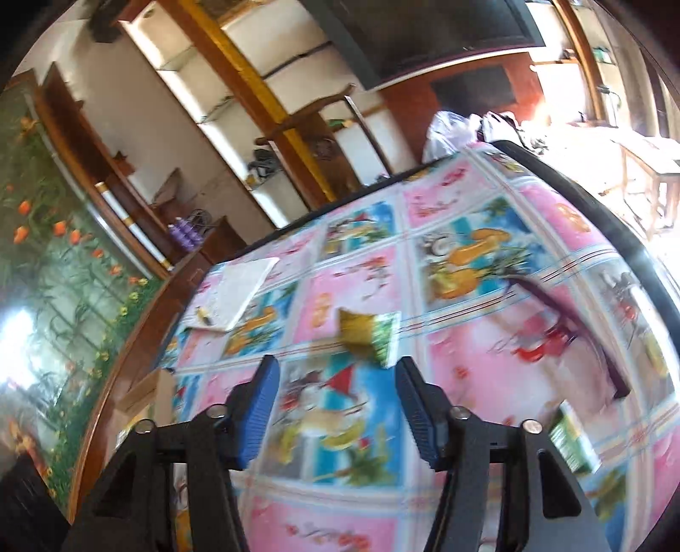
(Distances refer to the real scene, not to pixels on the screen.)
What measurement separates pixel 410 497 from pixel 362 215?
0.40 meters

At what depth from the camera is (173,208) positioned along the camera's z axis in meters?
1.45

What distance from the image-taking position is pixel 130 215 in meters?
1.25

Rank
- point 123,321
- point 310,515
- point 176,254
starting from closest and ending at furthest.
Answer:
1. point 310,515
2. point 123,321
3. point 176,254

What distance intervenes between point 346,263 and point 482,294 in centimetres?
19.4

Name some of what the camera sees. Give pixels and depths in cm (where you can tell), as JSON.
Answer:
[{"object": "gold-and-green snack packet", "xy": [367, 335], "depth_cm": 21.5}, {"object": "flowered mural", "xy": [55, 276]}, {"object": "green snack packet", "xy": [571, 437]}]

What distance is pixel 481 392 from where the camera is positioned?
0.15 metres

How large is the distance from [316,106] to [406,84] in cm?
64.2

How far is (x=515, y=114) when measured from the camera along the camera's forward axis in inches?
39.52

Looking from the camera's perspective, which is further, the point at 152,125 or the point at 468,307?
the point at 152,125

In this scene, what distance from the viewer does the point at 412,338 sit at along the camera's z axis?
0.21m

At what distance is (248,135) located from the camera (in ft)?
4.08

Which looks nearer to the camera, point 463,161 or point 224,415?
point 224,415

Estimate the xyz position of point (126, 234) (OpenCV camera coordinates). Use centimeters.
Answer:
(-116.9, -33.1, 108.0)

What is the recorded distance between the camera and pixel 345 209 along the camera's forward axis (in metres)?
0.49

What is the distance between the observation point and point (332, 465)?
16.8cm

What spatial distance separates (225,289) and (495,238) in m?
0.50

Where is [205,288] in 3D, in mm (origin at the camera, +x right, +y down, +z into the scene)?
(-323, -12, 594)
